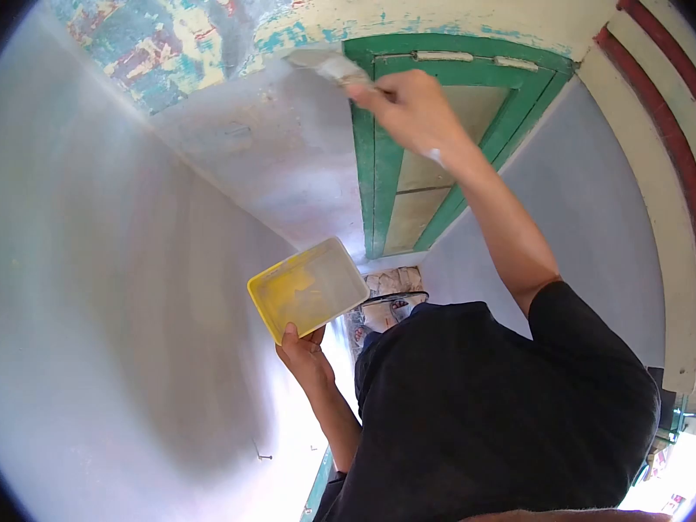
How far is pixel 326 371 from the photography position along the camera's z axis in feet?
1.309

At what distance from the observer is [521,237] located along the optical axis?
27.1 centimetres

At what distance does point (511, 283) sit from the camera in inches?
13.17

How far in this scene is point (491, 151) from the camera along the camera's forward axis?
0.533 meters

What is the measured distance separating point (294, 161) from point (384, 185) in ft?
0.932

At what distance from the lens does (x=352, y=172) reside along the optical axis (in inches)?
21.77

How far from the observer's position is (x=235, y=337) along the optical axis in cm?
45.1

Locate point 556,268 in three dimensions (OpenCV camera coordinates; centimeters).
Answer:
(29.4, 1.0, 29.4)

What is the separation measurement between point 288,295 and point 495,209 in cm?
33.6

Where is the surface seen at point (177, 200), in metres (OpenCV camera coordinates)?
(-0.272, -0.096, 0.355)

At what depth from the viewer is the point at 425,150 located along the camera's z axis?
228mm

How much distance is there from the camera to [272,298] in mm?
418

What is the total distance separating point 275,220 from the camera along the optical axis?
2.451 ft

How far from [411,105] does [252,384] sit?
20.18 inches

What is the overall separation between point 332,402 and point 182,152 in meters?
0.467

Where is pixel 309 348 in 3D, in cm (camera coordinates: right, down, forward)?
(-6.4, 14.6, 42.9)
